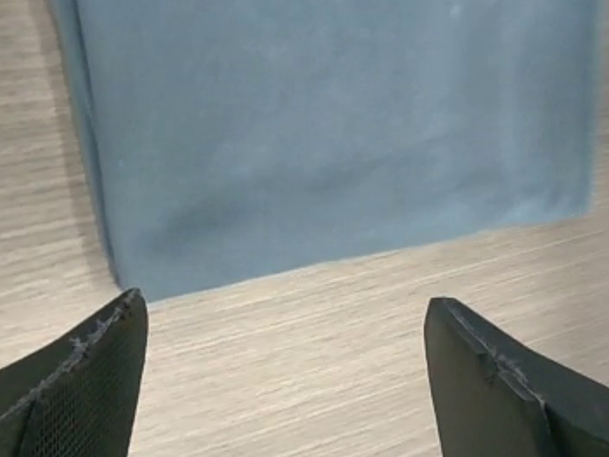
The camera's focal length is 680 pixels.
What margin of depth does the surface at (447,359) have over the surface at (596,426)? About 5.4 centimeters
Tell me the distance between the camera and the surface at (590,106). About 35.0 centimeters
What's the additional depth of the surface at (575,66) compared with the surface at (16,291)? About 9.1 centimeters
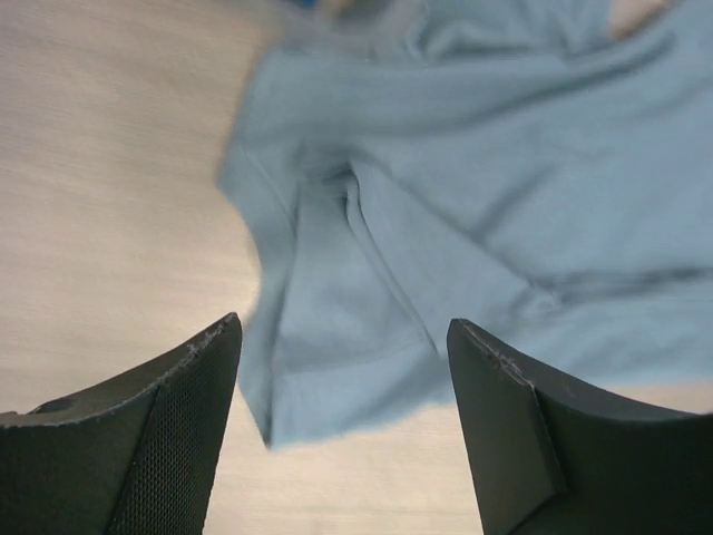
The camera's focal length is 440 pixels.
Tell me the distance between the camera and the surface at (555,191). About 34.7 centimeters
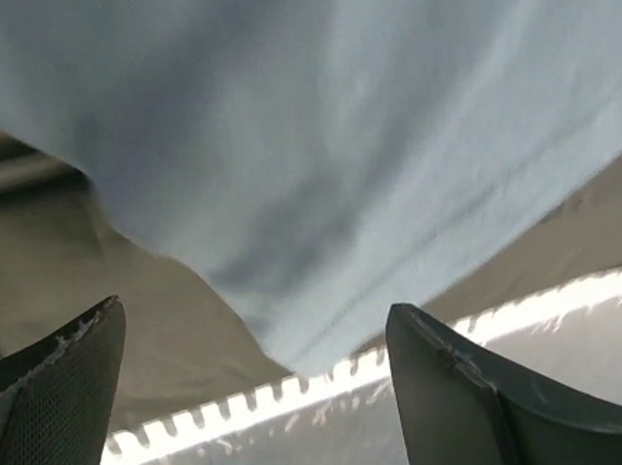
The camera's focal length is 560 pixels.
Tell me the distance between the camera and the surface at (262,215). About 16.1 centimeters
